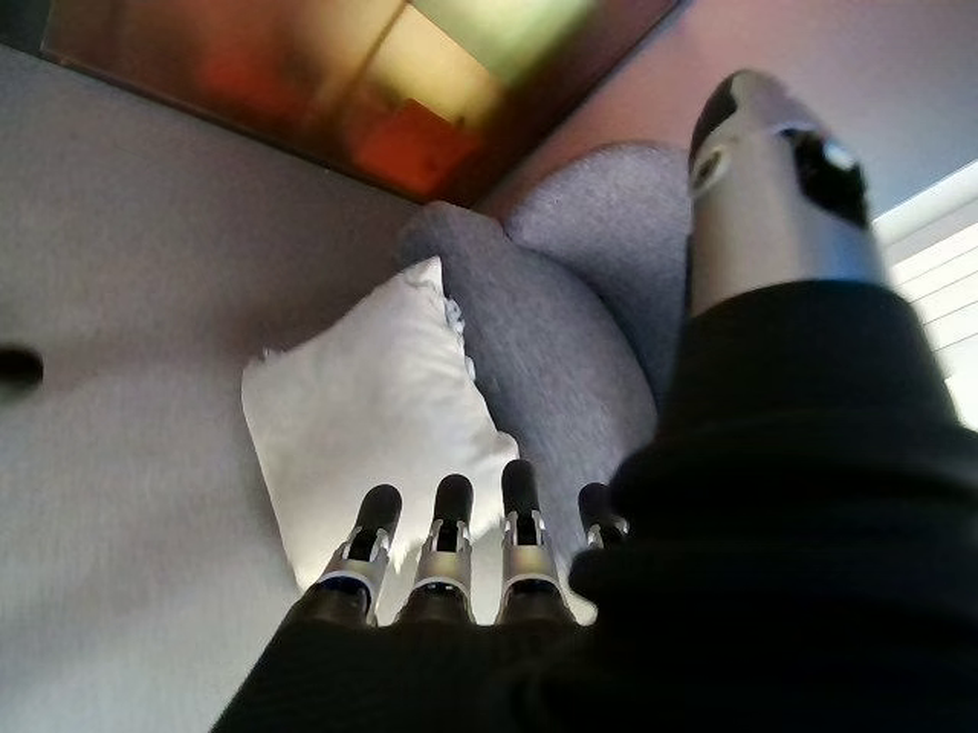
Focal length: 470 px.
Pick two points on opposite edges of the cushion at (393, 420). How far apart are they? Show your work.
Actual size ≈ 35.2 cm
Edge pixels: (263, 473), (476, 388)
Size in the image = √((476 − 263)² + (473 − 388)²) = 229 px
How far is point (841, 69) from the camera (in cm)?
104.7
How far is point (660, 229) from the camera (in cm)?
105.6
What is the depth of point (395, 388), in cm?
64.4
